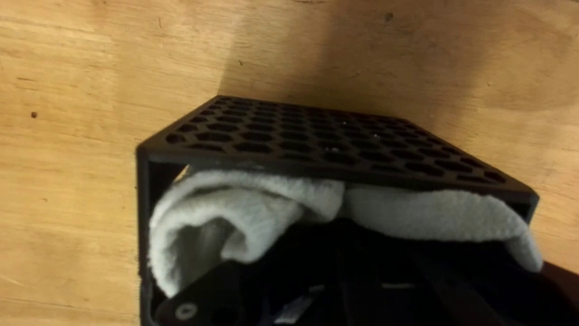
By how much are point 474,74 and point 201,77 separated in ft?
0.613

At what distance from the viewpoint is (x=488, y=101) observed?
0.234 meters

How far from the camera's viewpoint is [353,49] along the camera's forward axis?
0.725 ft

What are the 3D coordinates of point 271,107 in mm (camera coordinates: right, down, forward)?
(-12, -36, 206)

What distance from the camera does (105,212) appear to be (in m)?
0.258

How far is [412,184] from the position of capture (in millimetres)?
104

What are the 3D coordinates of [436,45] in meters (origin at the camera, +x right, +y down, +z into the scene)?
(0.097, -0.080, 0.221)

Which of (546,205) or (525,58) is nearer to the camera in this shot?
(525,58)

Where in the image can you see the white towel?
(434,213)

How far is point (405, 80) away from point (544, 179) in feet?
0.447

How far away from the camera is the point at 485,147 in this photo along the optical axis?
245 mm

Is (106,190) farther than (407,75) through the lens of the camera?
Yes

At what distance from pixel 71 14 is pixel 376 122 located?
205 mm

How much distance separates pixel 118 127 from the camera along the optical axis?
0.775ft

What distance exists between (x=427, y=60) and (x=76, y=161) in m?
0.260

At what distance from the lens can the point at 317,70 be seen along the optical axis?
0.740ft

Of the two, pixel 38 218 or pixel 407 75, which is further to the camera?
pixel 38 218

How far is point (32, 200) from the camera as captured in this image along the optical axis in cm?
25.4
